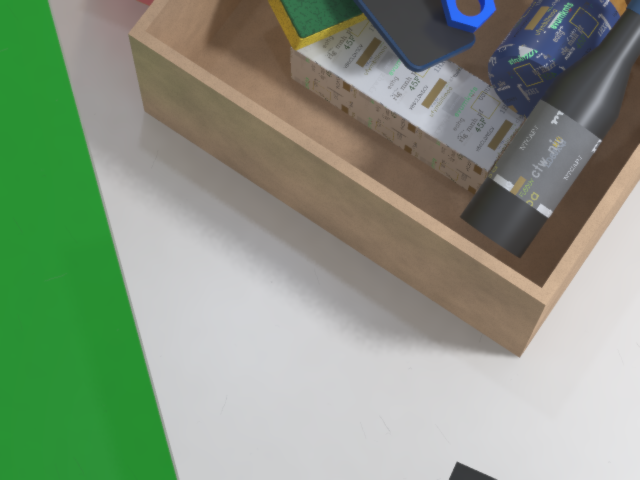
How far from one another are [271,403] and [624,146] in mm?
391

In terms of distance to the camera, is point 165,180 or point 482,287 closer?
point 482,287

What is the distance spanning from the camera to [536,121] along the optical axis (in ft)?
4.805

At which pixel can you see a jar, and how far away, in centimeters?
(547,47), 150.3 centimeters

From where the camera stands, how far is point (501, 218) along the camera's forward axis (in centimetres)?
146.0

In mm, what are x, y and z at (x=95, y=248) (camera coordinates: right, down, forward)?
(-300, 11, 2451)

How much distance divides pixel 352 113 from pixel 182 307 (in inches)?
9.08

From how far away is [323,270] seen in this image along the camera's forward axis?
1.601 meters

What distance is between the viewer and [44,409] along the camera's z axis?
2384 millimetres

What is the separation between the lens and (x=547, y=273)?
1600 millimetres

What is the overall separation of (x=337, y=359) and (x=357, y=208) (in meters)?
0.150

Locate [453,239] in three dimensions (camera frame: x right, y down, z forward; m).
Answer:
(0.104, 0.000, 1.433)

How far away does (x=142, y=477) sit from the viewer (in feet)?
7.740

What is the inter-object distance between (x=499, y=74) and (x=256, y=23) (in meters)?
0.253

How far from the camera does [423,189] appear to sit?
1622 mm

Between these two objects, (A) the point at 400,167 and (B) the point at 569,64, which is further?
(A) the point at 400,167

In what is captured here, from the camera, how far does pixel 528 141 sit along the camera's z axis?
1462 mm
